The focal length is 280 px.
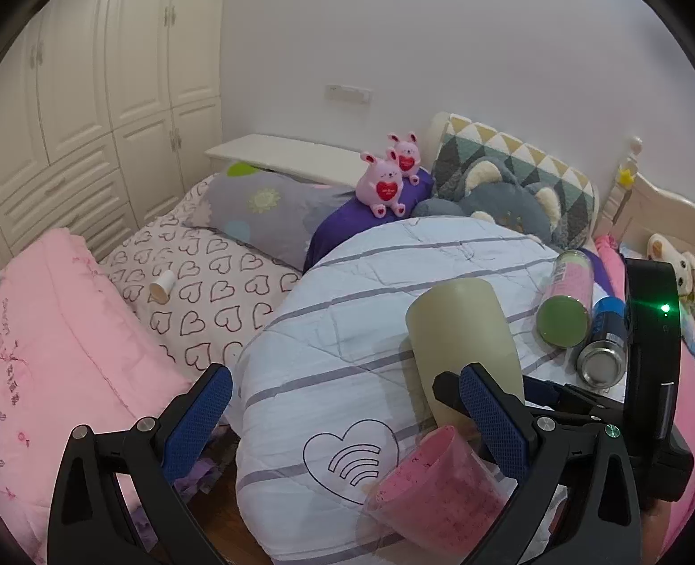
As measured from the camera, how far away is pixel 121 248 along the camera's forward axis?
0.88 metres

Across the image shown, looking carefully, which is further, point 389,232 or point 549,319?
point 389,232

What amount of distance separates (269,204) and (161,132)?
1.01 m

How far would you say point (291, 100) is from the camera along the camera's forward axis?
4.039ft

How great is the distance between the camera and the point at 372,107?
108.8cm

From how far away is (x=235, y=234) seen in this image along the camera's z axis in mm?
953

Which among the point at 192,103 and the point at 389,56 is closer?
the point at 389,56

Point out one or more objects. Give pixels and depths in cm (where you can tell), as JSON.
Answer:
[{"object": "striped quilt", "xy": [332, 332], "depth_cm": 22.6}, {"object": "metal can", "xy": [605, 350]}, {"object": "pink clear cup", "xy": [439, 497]}]

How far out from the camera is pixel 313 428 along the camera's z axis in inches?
6.55

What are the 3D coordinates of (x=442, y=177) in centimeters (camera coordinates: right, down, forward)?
(34.5, -38.3, 91.2)

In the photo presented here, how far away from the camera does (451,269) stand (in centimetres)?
30.5

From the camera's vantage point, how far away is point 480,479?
0.322 feet

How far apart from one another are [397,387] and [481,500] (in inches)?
4.44

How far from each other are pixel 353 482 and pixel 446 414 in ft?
0.24

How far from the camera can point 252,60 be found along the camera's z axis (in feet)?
3.71

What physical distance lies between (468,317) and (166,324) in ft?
2.62

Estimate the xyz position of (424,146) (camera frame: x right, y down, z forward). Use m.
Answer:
(0.296, -0.518, 0.933)
